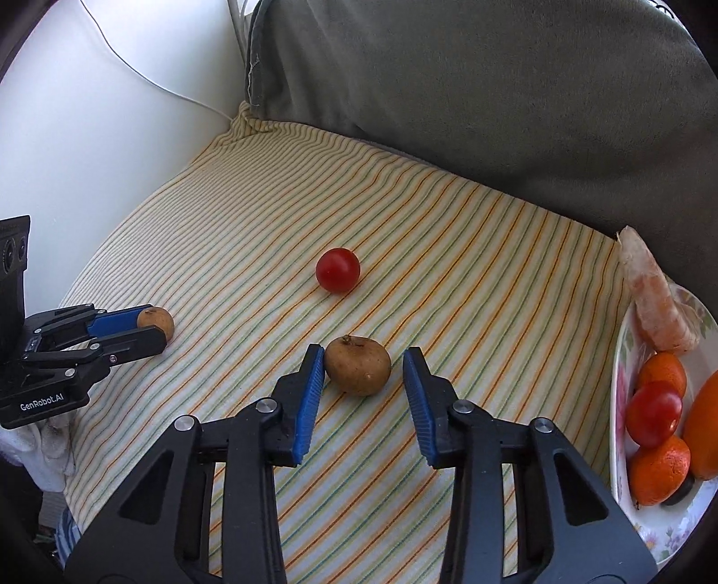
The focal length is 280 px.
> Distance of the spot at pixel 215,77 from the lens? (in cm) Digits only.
25.6
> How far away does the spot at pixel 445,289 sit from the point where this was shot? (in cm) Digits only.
14.9
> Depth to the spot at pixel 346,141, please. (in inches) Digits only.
9.6
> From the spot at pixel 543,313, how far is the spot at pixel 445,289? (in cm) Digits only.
6.0
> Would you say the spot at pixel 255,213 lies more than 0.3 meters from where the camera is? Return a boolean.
false
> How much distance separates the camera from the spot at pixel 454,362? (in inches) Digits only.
5.0
